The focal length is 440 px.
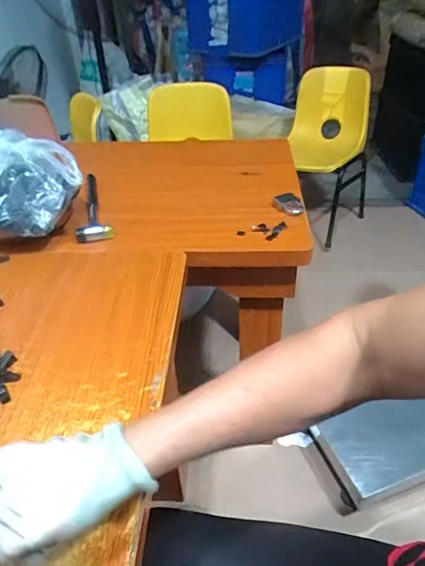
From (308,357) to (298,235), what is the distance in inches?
15.64

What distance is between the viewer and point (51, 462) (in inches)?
11.76

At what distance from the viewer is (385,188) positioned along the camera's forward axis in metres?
2.369

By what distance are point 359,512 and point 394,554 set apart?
558 millimetres

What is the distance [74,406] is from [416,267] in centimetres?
154.6

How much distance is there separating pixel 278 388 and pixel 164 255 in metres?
0.388

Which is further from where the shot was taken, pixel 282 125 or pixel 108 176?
pixel 282 125

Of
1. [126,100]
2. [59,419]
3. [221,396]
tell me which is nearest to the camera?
[221,396]

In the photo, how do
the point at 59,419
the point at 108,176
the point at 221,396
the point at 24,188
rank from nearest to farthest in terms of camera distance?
the point at 221,396
the point at 59,419
the point at 24,188
the point at 108,176

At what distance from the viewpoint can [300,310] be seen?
5.426ft

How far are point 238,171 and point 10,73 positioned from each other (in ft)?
4.248

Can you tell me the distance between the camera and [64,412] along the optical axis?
1.513 ft

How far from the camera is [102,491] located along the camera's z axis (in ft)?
0.951

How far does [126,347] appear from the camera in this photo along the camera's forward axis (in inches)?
20.83

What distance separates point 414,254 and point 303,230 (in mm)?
1198

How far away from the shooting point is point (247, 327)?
84.0 cm

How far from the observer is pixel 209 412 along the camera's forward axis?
12.72 inches

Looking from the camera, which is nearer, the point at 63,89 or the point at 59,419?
the point at 59,419

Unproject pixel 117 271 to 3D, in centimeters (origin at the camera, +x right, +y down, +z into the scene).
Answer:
(-14.3, -1.8, 66.1)

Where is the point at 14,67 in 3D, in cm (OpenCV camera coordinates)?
(-79.2, -85.9, 174.4)

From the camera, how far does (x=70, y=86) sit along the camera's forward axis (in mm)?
2328

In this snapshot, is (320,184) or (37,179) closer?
(37,179)

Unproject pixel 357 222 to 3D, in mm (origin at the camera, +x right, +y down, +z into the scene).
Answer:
(619, -261, 1871)
